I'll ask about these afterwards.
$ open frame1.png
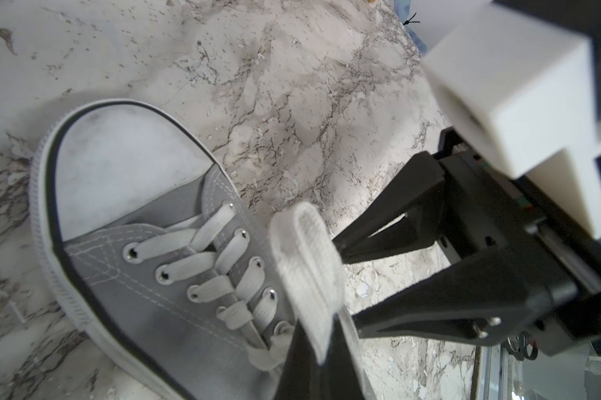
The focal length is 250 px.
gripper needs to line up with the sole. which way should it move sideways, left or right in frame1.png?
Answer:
left
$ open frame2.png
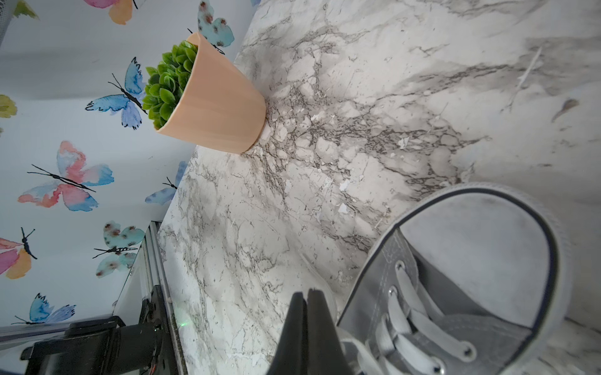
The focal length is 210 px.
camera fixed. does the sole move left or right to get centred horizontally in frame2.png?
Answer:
left
